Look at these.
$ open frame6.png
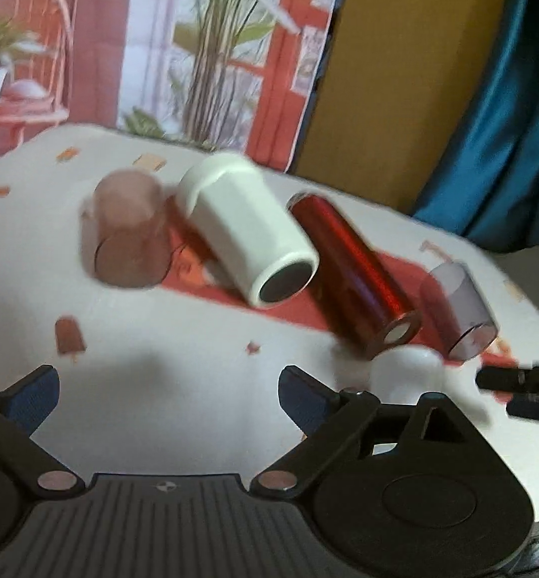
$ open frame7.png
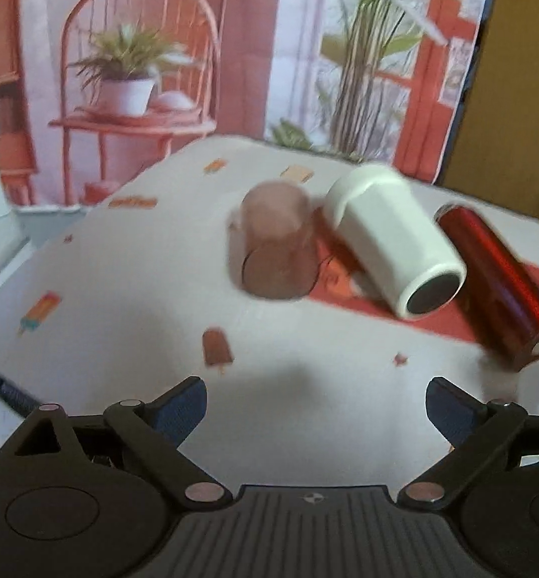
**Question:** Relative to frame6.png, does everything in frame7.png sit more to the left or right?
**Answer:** right

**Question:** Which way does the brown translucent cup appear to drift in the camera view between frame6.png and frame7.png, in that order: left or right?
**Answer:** right

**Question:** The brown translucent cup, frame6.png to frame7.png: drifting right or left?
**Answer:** right

